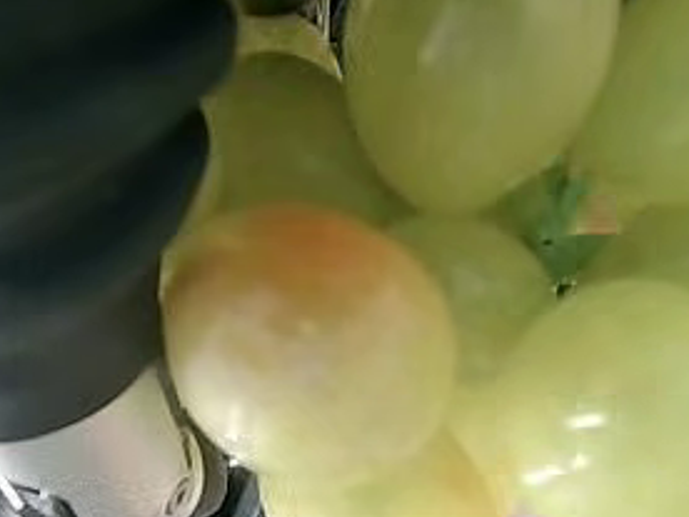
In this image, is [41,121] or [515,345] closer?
[41,121]

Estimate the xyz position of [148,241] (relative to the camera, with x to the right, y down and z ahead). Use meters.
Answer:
(-0.016, -0.001, 0.065)

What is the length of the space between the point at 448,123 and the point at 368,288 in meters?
0.02

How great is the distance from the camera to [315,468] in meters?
0.07

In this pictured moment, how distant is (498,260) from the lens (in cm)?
8.7

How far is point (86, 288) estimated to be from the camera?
0.201 feet

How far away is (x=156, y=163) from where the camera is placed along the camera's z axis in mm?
65

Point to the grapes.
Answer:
(612,328)

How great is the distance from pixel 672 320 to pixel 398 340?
2.5cm

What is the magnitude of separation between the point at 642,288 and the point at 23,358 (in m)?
0.06

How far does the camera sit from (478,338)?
0.08 meters

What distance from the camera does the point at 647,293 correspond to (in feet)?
0.25

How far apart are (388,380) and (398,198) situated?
25 mm

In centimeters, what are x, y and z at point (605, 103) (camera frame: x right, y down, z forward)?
(2.5, -1.4, 8.2)

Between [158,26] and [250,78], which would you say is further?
[250,78]

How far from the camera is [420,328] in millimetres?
74

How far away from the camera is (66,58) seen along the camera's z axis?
5.3 cm
